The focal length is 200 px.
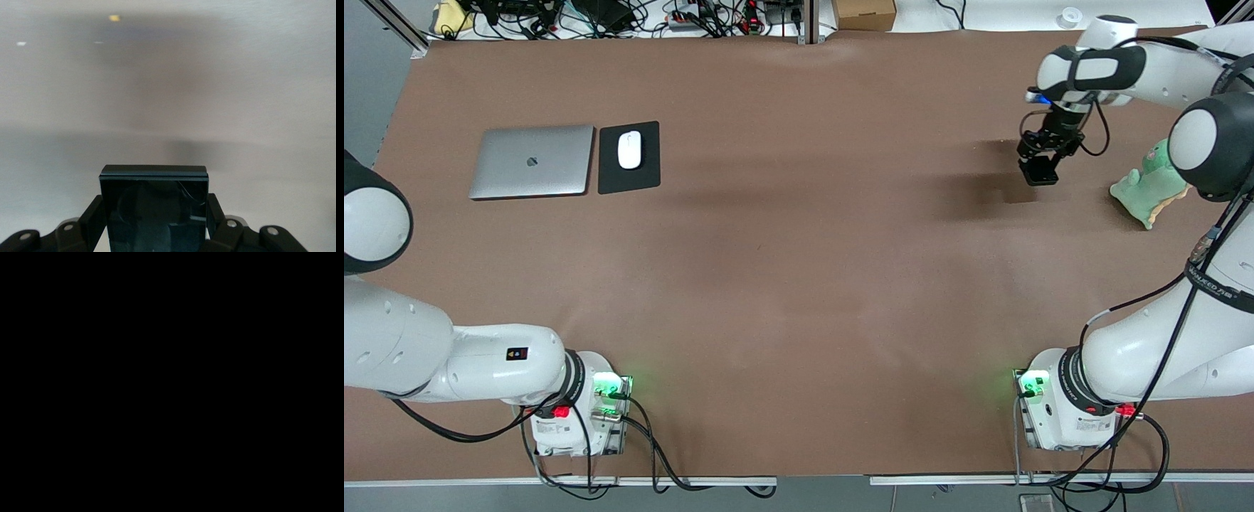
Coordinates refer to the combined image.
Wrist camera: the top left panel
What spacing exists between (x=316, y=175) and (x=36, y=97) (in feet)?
0.879

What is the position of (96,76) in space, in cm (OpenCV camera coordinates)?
(-6.0, -4.1, 16.7)

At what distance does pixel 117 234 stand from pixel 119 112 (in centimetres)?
9.7

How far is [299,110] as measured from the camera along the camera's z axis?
163 millimetres

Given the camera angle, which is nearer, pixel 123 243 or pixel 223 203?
pixel 123 243

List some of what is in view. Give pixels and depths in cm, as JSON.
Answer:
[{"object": "black glossy phone", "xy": [154, 204], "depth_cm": 14.0}]

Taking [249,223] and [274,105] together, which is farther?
[249,223]

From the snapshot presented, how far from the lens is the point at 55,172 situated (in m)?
0.219

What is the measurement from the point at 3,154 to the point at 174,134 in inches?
7.31

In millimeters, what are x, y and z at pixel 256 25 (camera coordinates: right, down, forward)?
(60, -70, 139)

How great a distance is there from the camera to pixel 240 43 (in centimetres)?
14.5

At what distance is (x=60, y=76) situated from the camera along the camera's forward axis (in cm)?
16.9

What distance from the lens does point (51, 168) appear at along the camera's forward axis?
21.7 cm

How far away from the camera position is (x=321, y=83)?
15.2 cm

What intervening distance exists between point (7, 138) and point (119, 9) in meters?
0.172

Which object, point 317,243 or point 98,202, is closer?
point 98,202

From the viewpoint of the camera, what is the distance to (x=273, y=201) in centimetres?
20.8

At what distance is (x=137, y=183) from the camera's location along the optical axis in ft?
0.444
